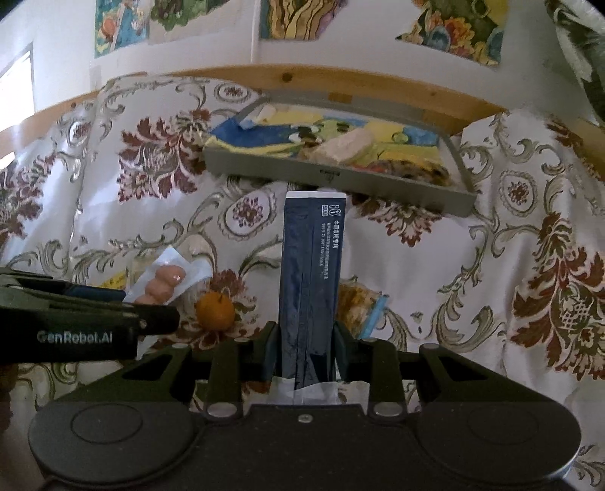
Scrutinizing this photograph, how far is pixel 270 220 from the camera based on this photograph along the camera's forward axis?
318mm

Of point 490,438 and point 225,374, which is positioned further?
point 225,374

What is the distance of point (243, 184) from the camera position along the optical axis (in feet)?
1.20

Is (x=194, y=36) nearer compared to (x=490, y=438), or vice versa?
(x=490, y=438)

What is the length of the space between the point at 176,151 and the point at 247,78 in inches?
10.20

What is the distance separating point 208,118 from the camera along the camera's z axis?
392 millimetres

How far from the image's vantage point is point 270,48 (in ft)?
1.60

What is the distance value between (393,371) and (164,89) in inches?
20.71

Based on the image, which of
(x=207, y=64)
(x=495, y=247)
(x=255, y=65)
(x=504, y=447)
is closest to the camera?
(x=504, y=447)

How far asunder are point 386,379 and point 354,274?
0.23 m

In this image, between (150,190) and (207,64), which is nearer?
(150,190)

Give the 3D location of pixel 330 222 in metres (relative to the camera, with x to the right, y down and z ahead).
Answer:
(0.015, -0.023, 0.168)

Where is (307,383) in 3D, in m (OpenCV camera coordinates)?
(0.001, 0.062, 0.132)

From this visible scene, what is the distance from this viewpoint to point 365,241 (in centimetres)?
30.4

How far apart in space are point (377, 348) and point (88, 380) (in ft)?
0.76

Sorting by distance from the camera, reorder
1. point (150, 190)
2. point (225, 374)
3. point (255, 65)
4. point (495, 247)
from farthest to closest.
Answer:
1. point (255, 65)
2. point (150, 190)
3. point (495, 247)
4. point (225, 374)

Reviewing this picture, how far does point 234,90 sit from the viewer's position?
1.435 feet

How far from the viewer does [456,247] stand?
0.29 meters

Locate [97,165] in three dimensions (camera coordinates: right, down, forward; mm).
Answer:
(-286, -131, 295)

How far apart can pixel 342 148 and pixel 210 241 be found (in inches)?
7.68

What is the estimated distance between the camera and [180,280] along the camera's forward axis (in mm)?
192

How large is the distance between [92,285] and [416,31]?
0.70 meters

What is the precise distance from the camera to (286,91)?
492mm
